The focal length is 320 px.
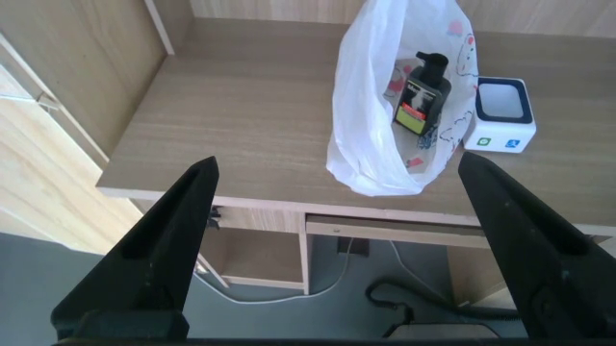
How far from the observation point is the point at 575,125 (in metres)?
0.541

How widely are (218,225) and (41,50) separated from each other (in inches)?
12.98

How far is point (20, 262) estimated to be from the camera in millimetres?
1175

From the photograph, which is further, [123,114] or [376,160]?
[123,114]

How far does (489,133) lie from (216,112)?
43.7 cm

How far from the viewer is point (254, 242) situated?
102.3 centimetres

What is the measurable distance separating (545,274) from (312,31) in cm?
70.1

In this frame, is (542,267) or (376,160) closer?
(542,267)

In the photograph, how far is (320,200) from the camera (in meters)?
0.451

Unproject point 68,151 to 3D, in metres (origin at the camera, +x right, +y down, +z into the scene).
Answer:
(-0.376, -0.045, 0.510)

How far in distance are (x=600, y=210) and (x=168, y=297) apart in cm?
58.1

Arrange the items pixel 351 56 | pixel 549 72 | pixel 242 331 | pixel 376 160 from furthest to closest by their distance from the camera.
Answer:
1. pixel 242 331
2. pixel 549 72
3. pixel 351 56
4. pixel 376 160

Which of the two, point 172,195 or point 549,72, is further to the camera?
point 549,72

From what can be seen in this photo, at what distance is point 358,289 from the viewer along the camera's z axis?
3.455 feet

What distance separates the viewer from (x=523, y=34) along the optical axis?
690 mm

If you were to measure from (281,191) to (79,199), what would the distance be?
49.3 centimetres

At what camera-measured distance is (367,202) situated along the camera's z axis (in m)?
0.449

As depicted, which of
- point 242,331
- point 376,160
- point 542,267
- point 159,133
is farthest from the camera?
point 242,331

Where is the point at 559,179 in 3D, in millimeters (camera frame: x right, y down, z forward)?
(386, -1, 478)

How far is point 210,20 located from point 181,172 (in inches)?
16.44

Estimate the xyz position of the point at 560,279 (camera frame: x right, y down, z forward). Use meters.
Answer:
(0.062, 0.024, 0.077)

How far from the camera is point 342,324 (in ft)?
3.263

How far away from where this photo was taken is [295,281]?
96.5cm
